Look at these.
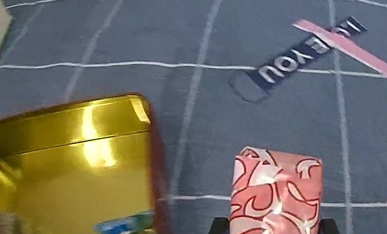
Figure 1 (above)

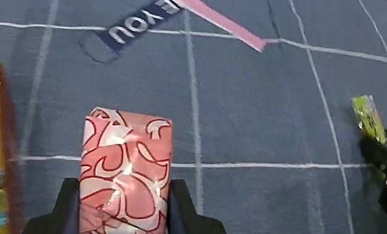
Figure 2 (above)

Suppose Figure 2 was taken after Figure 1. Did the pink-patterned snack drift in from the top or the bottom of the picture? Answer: the bottom
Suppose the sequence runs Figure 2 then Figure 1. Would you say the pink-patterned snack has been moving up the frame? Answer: no
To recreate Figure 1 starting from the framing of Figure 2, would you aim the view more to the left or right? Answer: left
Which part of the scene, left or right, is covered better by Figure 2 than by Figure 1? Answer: right
